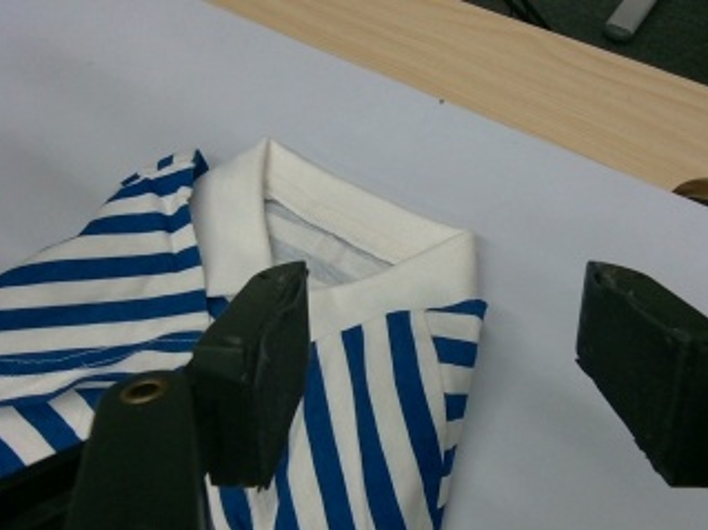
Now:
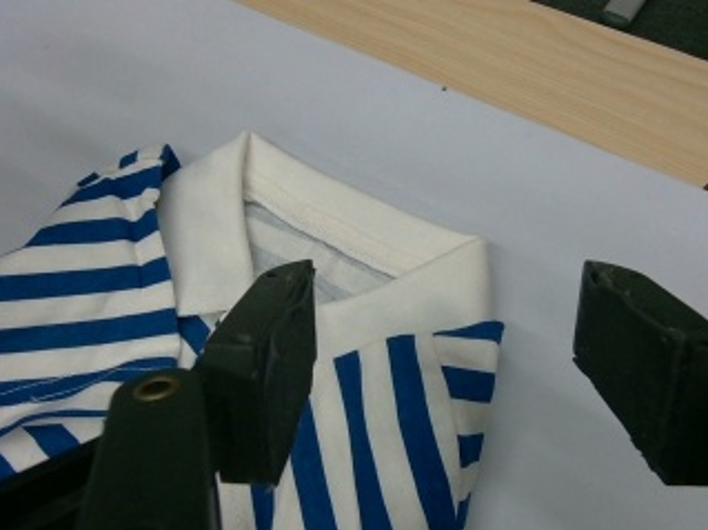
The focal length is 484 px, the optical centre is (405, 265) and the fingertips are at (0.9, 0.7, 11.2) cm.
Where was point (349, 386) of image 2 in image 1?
[353, 355]
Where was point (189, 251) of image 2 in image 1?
[217, 241]
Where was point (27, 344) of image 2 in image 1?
[80, 319]
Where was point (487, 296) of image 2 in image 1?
[473, 279]
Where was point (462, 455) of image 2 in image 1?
[448, 412]
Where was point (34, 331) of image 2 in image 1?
[85, 307]
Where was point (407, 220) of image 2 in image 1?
[405, 216]
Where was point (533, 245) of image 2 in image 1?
[517, 238]
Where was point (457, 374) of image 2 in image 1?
[445, 343]
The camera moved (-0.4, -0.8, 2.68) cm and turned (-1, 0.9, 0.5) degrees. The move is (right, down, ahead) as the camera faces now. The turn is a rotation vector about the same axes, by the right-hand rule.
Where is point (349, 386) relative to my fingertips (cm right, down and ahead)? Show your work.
In image 1: (353, 355)
Lens distortion: small
With the camera's turn undone = (353, 355) rotated by (1, -0.9, -0.5) degrees = (346, 347)
Parallax in y = 347 − 386 = -39 px
Pixels from centre = 347 − 265 = 82 px
Depth = (focal length × move down − pixels from centre × move ahead) ÷ parallax = (484 × (-0.8) − 82 × 2.68) ÷ (-39) = (-387.2 − 219.76) ÷ (-39) = -606.96 ÷ (-39) = 15.6 cm
Right of the camera = (x − centre x) × depth ÷ focal length = (349 − 405) × 15.6 ÷ 484 = -1.8 cm
Down from the camera = (y − centre y) × depth ÷ focal length = (386 − 265) × 15.6 ÷ 484 = 3.9 cm
From the fingertips = (right, down, depth) − fingertips = (-1.8, 3.9, 15.6) − (0.9, 0.7, 11.2) = (-2.7, 3.2, 4.4) cm
If I closed now, would that point be between the fingertips? no
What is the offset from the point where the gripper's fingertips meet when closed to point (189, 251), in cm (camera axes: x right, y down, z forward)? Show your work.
In image 1: (217, 241)
Lens distortion: small
With the camera's turn undone = (217, 241) rotated by (1, -0.9, -0.5) degrees = (208, 234)
Parallax in x = 208 − 189 = 19 px
Pixels from centre = 208 − 405 = -197 px
Depth = (focal length × move right − pixels from centre × move ahead) ÷ parallax = (484 × (-0.4) − (-197) × 2.68) ÷ 19 = (-193.6 − (-527.96)) ÷ 19 = 334.36 ÷ 19 = 17.6 cm
Right of the camera = (x − centre x) × depth ÷ focal length = (189 − 405) × 17.6 ÷ 484 = -7.9 cm
Down from the camera = (y − centre y) × depth ÷ focal length = (251 − 265) × 17.6 ÷ 484 = -0.5 cm
From the fingertips = (right, down, depth) − fingertips = (-7.9, -0.5, 17.6) − (0.9, 0.7, 11.2) = (-8.8, -1.2, 6.4) cm
If I closed now, would that point be between the fingertips? no
